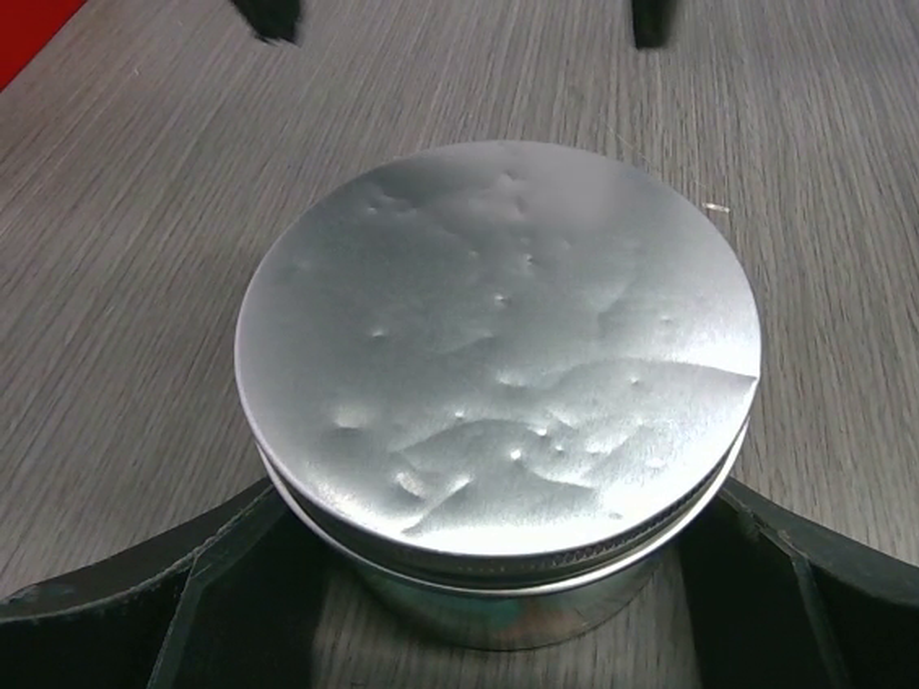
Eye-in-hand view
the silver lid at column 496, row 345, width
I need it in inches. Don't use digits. Three inches
